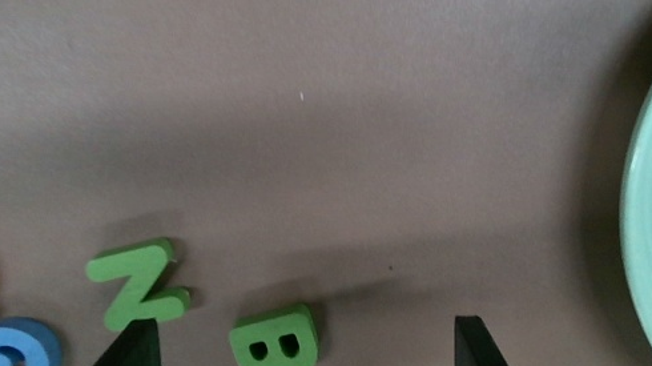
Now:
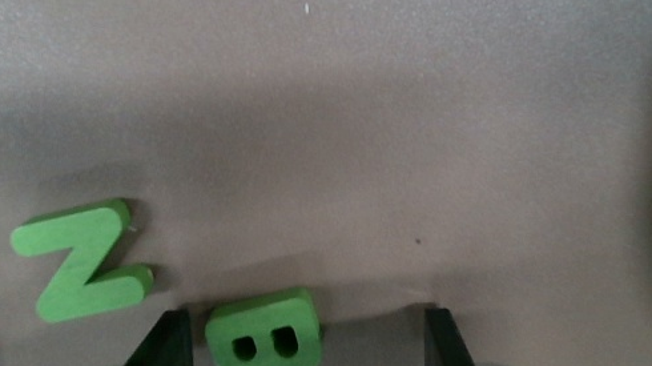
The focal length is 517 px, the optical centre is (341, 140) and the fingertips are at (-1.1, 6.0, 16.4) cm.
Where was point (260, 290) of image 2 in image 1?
[270, 306]
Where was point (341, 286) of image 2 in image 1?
[333, 301]
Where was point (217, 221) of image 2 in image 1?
[236, 252]
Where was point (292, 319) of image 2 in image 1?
[294, 329]
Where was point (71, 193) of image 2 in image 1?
[129, 234]
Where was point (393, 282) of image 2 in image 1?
[373, 297]
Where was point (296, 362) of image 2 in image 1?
[298, 361]
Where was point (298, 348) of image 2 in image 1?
[300, 350]
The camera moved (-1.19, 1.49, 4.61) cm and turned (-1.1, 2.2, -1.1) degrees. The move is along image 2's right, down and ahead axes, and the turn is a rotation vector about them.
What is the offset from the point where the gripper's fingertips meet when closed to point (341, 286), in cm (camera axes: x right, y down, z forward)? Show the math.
Same point in image 1: (333, 301)
Lens distortion: small
Without the rotation = (333, 301) rotated by (1.1, -2.2, 1.1) degrees = (310, 290)
Disparity in x = 310 − 341 = -31 px
Pixels from centre = 310 − 341 = -31 px
Depth = (focal length × move right − pixels from centre × move ahead) / disparity = (517 × (-1.19) − (-31) × 4.61) / (-31) = (-615.23 − (-142.91)) / (-31) = -472.32 / (-31) = 15.2 cm
Right of the camera = (x − centre x) × depth / focal length = (341 − 341) × 15.2 / 517 = 0.0 cm
Down from the camera = (y − centre y) × depth / focal length = (286 − 140) × 15.2 / 517 = 4.3 cm
From the fingertips = (right, down, depth) − fingertips = (0.0, 4.3, 15.2) − (-1.1, 6.0, 16.4) = (1.1, -1.7, -1.2) cm
Is that point where the fingertips would close? maybe
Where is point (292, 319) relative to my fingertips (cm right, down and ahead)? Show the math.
Same point in image 1: (294, 329)
Lens distortion: small
Without the rotation = (294, 329) rotated by (1.1, -2.2, 1.1) degrees = (271, 317)
Disparity in x = 271 − 292 = -21 px
Pixels from centre = 271 − 341 = -70 px
Depth = (focal length × move right − pixels from centre × move ahead) / disparity = (517 × (-1.19) − (-70) × 4.61) / (-21) = (-615.23 − (-322.7)) / (-21) = -292.53 / (-21) = 13.9 cm
Right of the camera = (x − centre x) × depth / focal length = (292 − 341) × 13.9 / 517 = -1.3 cm
Down from the camera = (y − centre y) × depth / focal length = (319 − 140) × 13.9 / 517 = 4.8 cm
From the fingertips = (right, down, depth) − fingertips = (-1.3, 4.8, 13.9) − (-1.1, 6.0, 16.4) = (-0.2, -1.2, -2.5) cm
Is that point where the fingertips would close? maybe
